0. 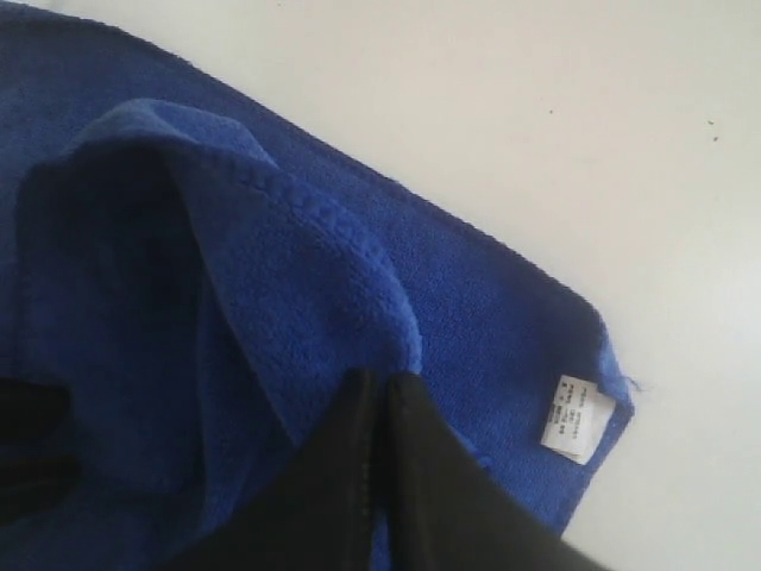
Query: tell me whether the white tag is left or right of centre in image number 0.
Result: Right.
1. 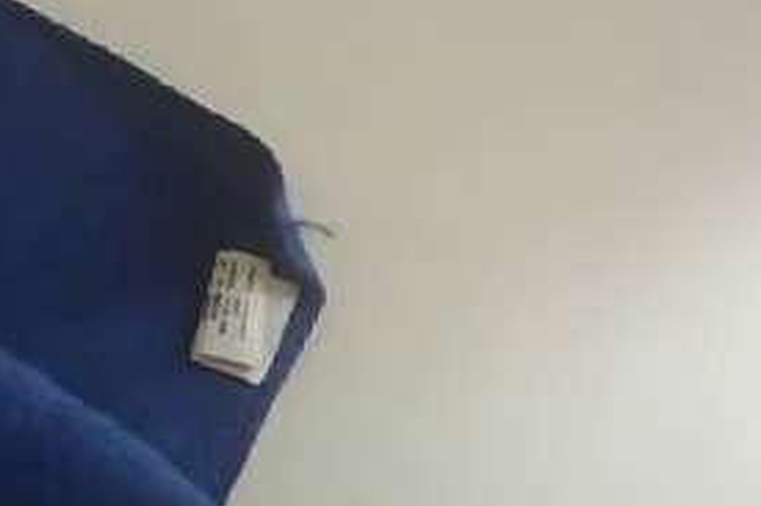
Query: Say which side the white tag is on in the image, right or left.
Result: Left.
